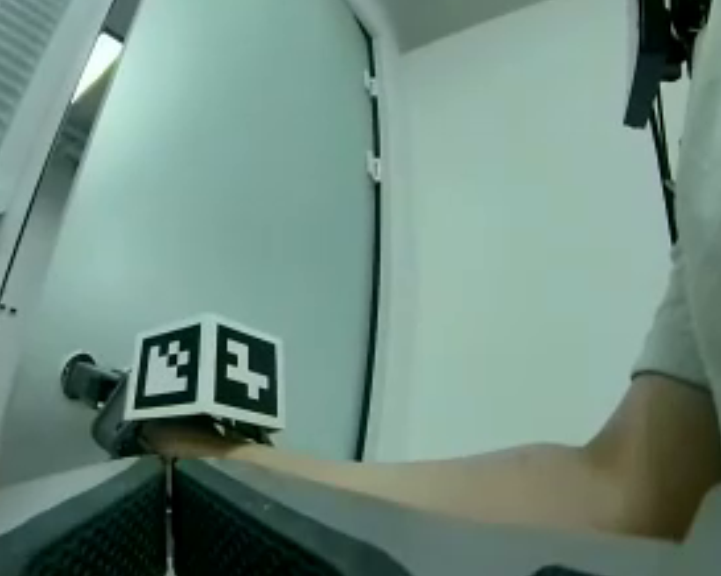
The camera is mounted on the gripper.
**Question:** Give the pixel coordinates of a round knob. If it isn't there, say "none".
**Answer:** [91, 379]

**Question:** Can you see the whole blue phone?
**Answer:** No

